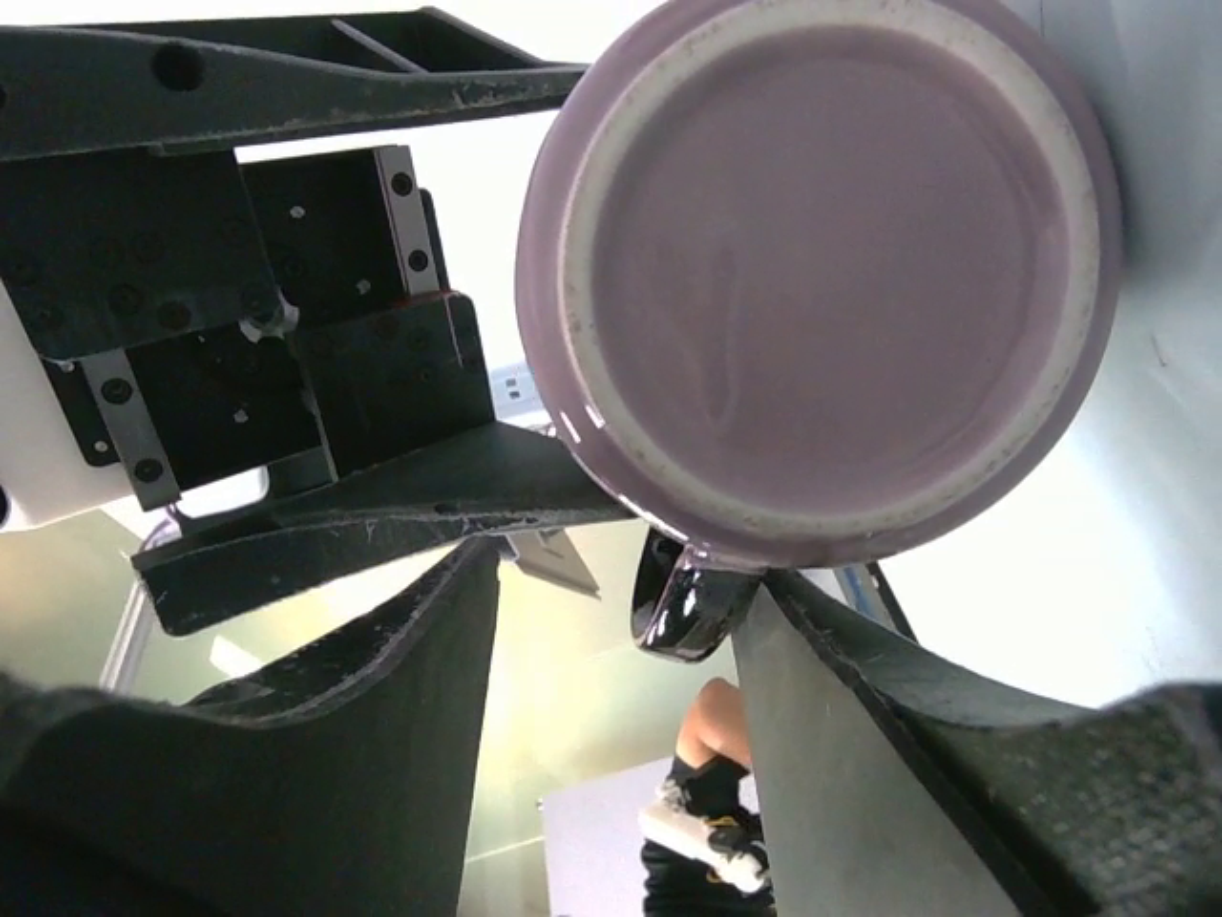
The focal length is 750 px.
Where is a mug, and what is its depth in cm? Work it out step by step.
Location: (821, 234)
Opposite edges: (539, 387), (1108, 158)
Size in pixels = √((1108 − 539)² + (387 − 158)²) = 613 px
Actual size ≈ 8.1 cm
Depth = focal length × actual size ÷ size in pixels = 750 × 8.1 ÷ 613 = 9.9 cm
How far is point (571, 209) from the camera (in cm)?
9.9
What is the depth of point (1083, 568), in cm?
15.2
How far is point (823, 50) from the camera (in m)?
0.096
